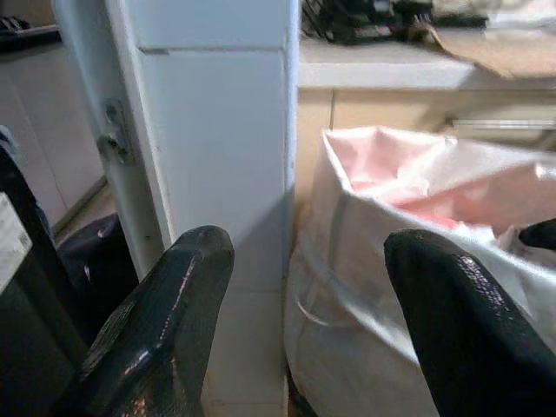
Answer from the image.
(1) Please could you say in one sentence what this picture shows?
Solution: The picture shows a robot gripper's two dark fingers in front of a white tiled pillar and a large open whitish bag, with a counter behind.
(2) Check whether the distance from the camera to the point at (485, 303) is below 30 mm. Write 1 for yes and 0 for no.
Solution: 0
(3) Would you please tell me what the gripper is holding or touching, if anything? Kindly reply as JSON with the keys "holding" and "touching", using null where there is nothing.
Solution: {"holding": null, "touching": null}
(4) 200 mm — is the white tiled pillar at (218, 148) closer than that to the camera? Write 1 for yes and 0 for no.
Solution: 0
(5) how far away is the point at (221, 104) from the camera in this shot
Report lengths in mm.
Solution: roughly 325 mm
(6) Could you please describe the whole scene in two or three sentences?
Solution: A white tiled pillar stands beside a door frame on the left, and a large whitish bag with an open top sits on the right. Behind the bag is a light-coloured counter with beige cabinet fronts and some dark items on top. Two dark gripper fingers reach into the view from the bottom.
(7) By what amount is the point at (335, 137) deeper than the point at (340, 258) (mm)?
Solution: roughly 80 mm
